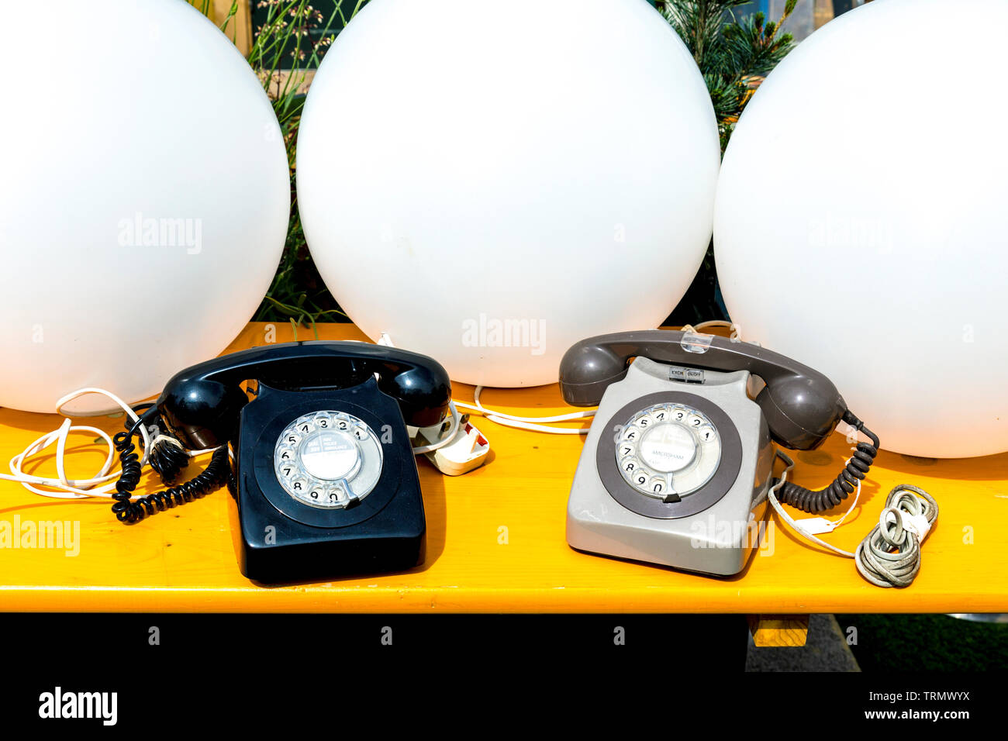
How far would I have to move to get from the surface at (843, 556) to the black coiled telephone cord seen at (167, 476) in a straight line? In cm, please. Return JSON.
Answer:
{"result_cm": 50.6}
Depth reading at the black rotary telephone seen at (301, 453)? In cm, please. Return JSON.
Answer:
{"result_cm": 88.8}
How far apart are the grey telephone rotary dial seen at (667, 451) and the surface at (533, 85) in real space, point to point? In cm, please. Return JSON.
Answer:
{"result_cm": 28.4}
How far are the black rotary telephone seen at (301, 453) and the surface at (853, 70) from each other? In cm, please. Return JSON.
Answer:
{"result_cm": 48.4}
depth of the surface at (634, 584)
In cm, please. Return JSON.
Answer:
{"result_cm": 86.4}
